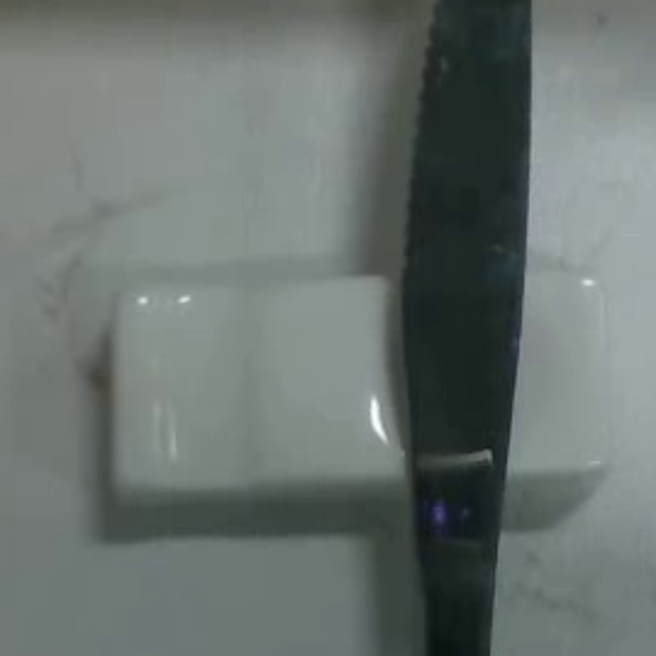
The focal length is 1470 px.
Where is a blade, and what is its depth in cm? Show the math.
Location: (462, 293)
Edge pixels: (411, 444), (506, 449)
Size in the image = √((506 - 411)² + (449 - 444)²) = 95 px
True size ≈ 1.4 cm
Distance = focal length · true size / size in the image = 1470 · 1.4 / 95 = 21.7 cm
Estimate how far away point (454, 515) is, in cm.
21.7
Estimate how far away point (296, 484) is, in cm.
21.8
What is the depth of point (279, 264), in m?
0.24
